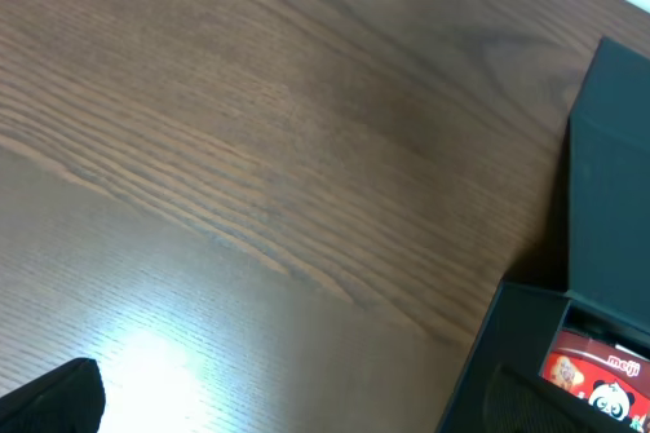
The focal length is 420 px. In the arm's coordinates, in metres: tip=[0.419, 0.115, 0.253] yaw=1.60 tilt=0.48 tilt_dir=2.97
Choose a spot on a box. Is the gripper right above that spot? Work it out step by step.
Box: pixel (622, 301)
Spot straight below the gripper: (258, 275)
Error right in the image ≈ 0.262 m
Error up in the image ≈ -0.012 m
Image right, in the arm's axes = (cos(yaw), sin(yaw)) = (cos(1.60), sin(1.60)) = (-0.029, 1.000)
Image up, in the arm's axes = (-sin(yaw), cos(yaw)) = (-1.000, -0.029)
Move = error right * image right + error up * image up = 0.262 * (-0.029, 1.000) + (-0.012) * (-1.000, -0.029) = (0.004, 0.262) m
New position = tip + move = (0.419, 0.115) + (0.004, 0.262) = (0.423, 0.377) m
Length of the move = sqrt(0.004^2 + 0.262^2) = 0.262 m
Lined up (within 0.02 m)? 0.262 >= 0.02, so no
